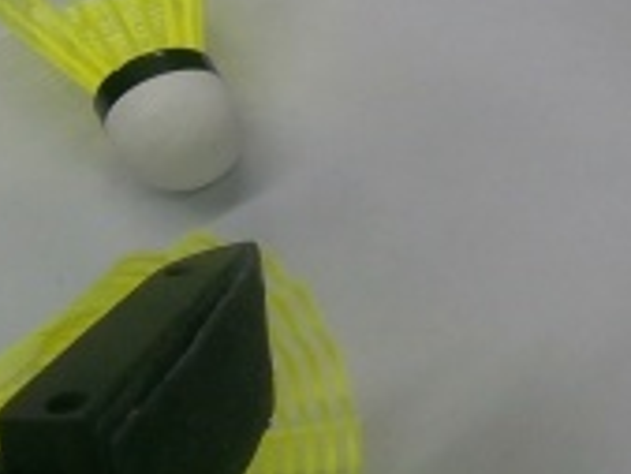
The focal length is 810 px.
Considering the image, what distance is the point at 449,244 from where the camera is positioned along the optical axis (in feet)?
0.577

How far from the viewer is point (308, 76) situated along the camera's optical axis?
21.3 centimetres

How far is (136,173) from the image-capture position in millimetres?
183

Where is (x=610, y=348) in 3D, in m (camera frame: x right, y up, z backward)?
(0.059, -0.023, -0.155)

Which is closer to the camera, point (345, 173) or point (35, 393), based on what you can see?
point (35, 393)

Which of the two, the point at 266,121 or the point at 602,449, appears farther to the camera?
the point at 266,121

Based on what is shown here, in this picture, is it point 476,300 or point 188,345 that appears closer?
point 188,345

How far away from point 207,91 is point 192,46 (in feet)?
0.043

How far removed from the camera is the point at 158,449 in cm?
7.4

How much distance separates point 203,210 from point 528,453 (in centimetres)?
8.8

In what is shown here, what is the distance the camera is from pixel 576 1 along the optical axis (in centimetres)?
22.6

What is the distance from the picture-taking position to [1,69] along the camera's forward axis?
0.224 m

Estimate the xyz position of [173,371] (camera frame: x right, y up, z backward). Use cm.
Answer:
(-1.2, -1.2, -7.8)

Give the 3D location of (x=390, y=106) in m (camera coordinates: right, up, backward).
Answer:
(0.019, 0.033, -0.204)

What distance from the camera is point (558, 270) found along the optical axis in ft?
0.552

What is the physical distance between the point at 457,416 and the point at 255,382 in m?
0.066

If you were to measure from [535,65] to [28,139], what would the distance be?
12.5 cm

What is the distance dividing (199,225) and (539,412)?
0.083 metres

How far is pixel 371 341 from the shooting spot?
0.163 m

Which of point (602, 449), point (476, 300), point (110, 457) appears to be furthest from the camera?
point (476, 300)

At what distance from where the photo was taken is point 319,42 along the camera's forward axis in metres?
0.222

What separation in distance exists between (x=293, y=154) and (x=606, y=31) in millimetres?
96

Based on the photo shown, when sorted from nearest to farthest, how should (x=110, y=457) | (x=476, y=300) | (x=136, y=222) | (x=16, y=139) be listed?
1. (x=110, y=457)
2. (x=476, y=300)
3. (x=136, y=222)
4. (x=16, y=139)
